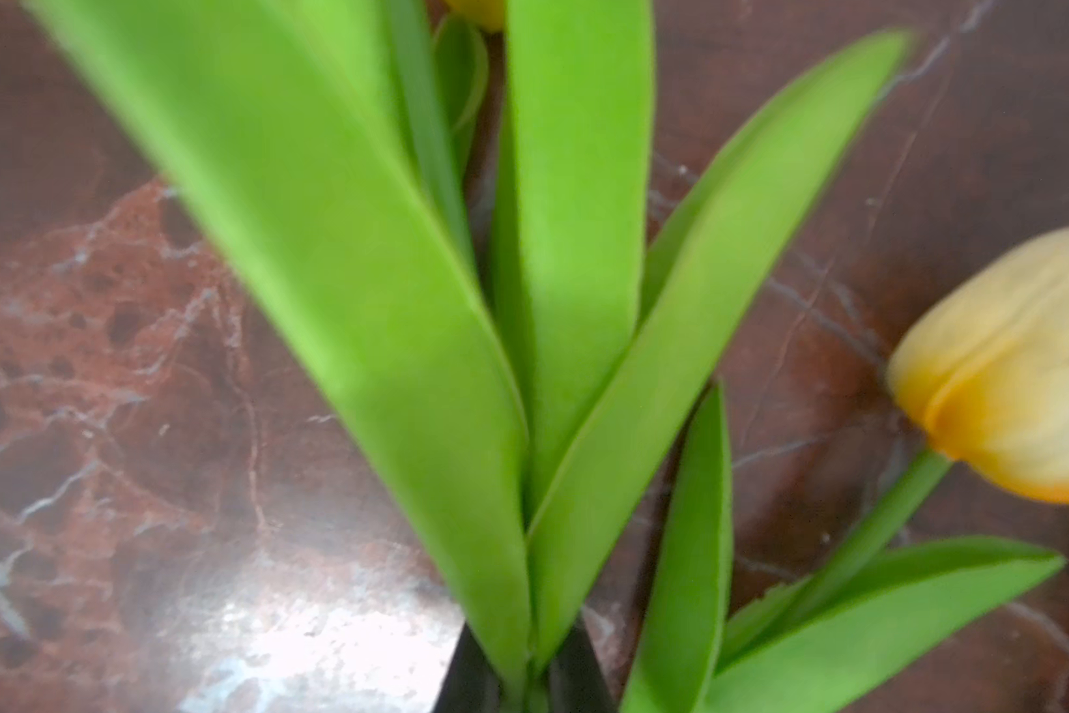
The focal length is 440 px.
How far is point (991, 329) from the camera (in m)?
0.074
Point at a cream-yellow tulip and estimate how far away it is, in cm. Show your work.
Position in the image: (1025, 366)
Endpoints: (1023, 244), (1023, 495)
Span in pixels = 495 - 244 = 251 px
True span ~ 4.1 cm
Depth = focal length * true span / span in pixels = 440 * 4.1 / 251 = 7.2 cm
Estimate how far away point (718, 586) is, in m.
0.085
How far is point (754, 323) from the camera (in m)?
0.095
